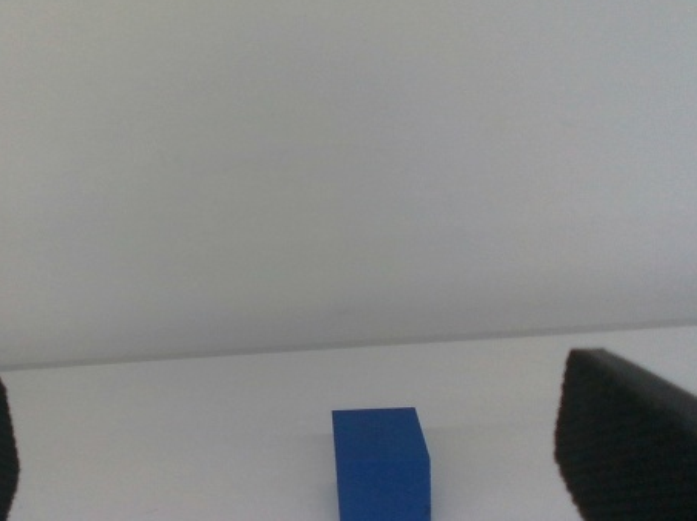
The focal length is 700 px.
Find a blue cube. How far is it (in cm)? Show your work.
Pixel: (382, 451)
Endpoints: (337, 467), (428, 463)
Span in pixels = √((428 − 337)² + (467 − 463)²) = 91 px
Real span ≈ 4.6 cm
Depth = focal length × real span ÷ span in pixels = 700 × 4.6 ÷ 91 = 35.4 cm
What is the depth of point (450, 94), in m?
0.560
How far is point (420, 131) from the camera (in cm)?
57.0
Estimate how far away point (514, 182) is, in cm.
58.4
